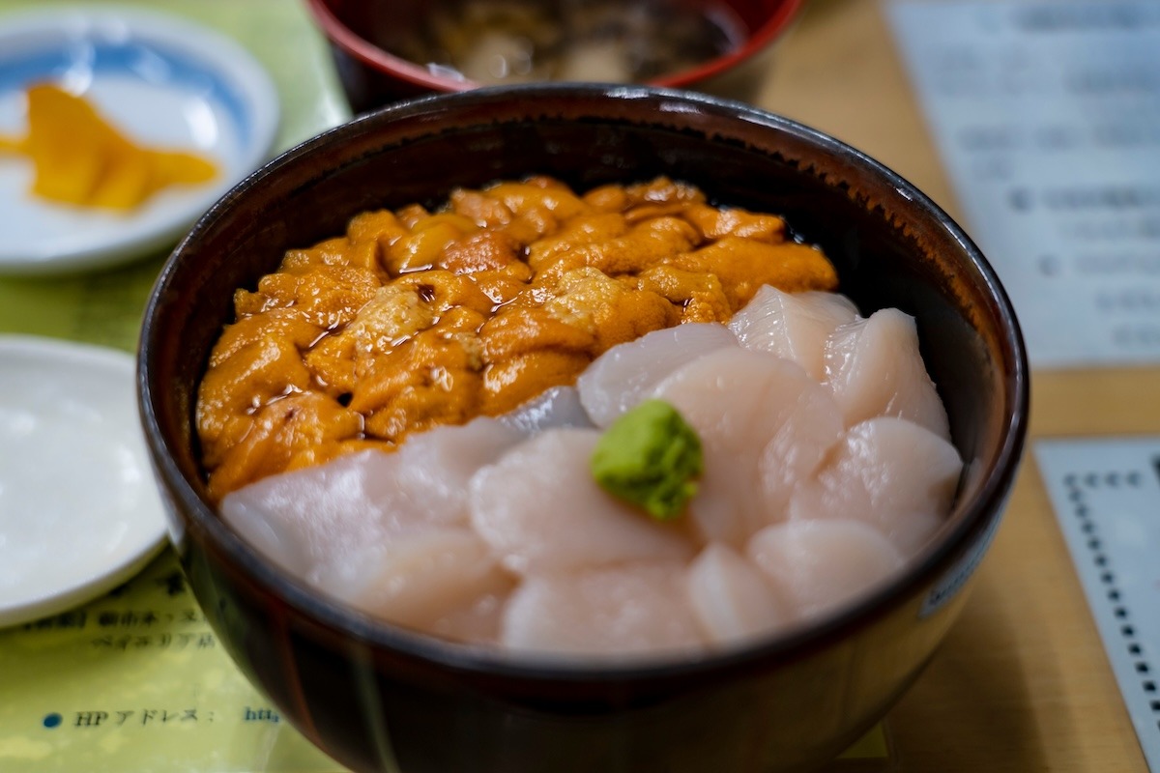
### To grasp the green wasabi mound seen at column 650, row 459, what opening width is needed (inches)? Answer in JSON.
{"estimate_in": 0.7}

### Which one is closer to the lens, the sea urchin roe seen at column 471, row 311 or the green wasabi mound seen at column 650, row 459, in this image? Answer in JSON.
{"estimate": "green wasabi mound"}

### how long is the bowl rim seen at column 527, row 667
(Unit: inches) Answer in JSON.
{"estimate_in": 5.3}

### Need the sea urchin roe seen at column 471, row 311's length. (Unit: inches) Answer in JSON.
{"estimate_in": 4.7}

